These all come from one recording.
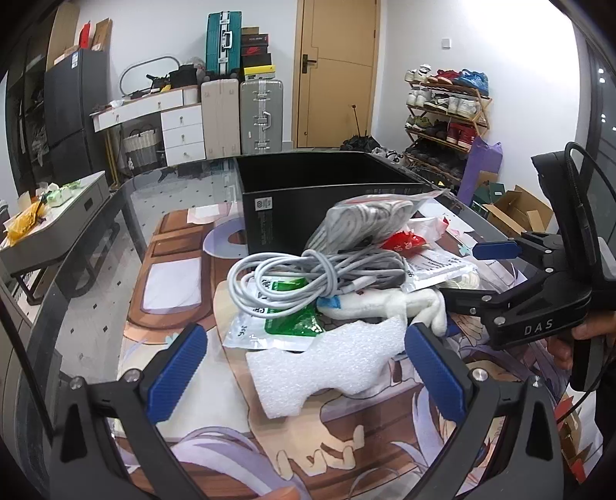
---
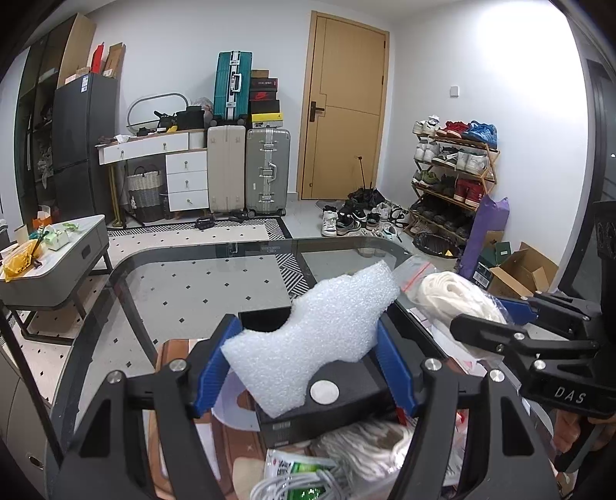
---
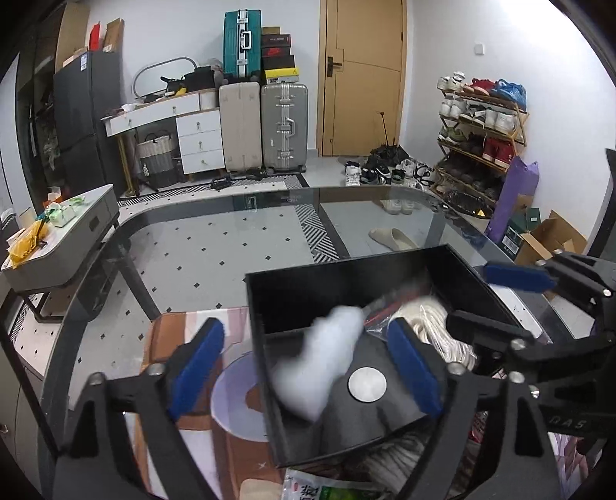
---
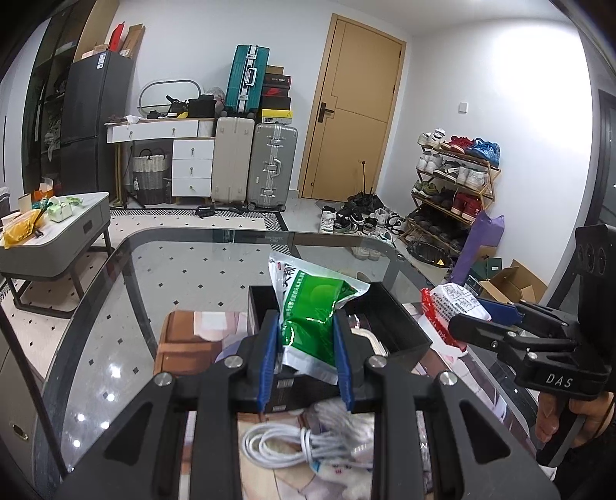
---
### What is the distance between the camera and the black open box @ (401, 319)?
26.4 cm

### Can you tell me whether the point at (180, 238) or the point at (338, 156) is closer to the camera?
the point at (180, 238)

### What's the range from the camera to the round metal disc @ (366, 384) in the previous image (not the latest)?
15.8 cm

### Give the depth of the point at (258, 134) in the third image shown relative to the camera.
158.2 cm

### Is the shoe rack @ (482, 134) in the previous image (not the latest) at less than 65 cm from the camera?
nope

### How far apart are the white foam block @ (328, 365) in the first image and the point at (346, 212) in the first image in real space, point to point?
8.4 cm

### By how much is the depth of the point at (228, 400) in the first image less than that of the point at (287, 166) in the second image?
168.7 cm

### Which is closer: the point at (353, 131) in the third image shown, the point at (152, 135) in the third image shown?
the point at (152, 135) in the third image shown

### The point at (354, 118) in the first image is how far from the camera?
230.3 cm

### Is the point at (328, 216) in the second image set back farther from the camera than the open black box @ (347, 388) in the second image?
yep

